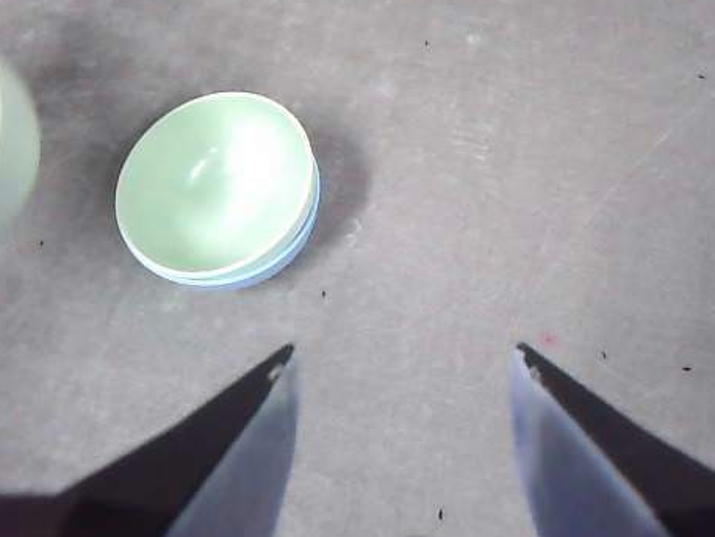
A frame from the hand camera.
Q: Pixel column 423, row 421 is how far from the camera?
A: It's about 45.7 centimetres away.
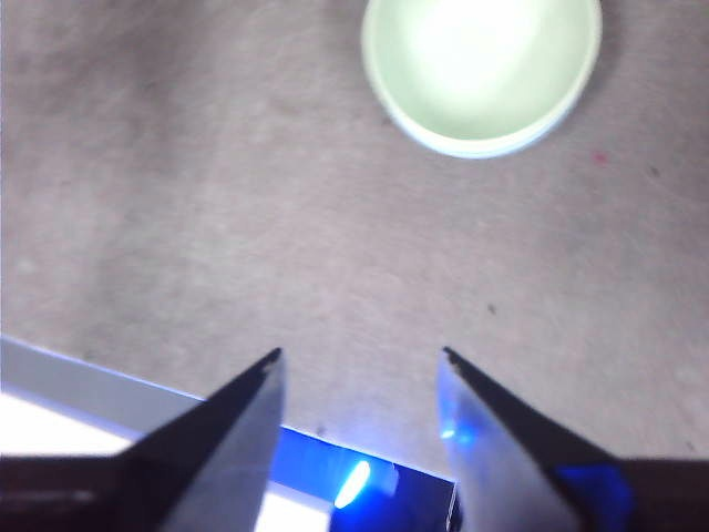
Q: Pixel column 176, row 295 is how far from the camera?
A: It's about 42.2 centimetres away.
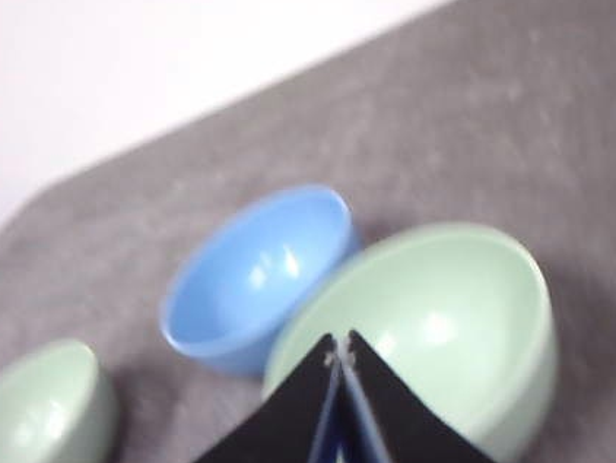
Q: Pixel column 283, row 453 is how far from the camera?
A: It's about 8.5 centimetres away.
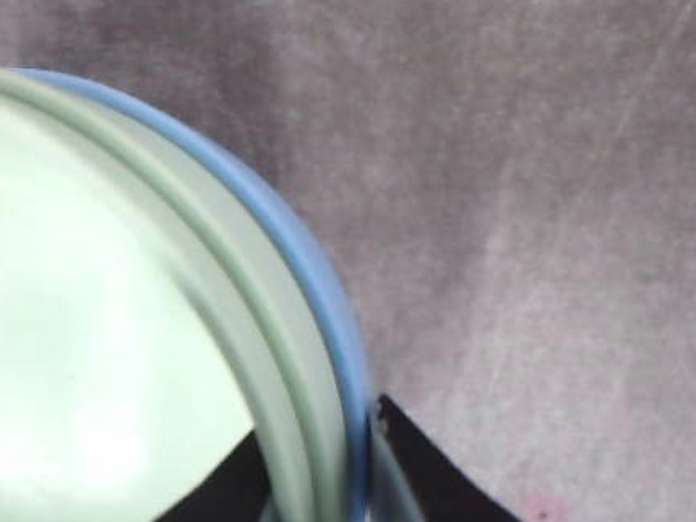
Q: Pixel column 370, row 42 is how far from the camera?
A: It's about 17.4 centimetres away.
